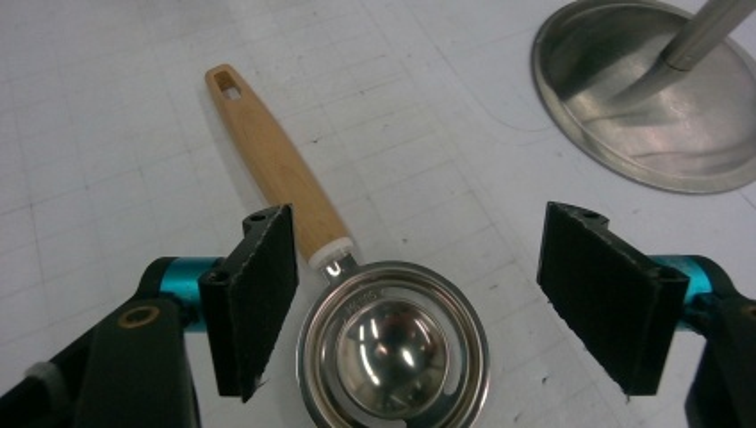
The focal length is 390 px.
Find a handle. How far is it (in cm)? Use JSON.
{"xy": [279, 170], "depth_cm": 16.8}
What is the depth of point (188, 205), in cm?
17.9
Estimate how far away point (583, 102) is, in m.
0.215
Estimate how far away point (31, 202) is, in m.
0.175
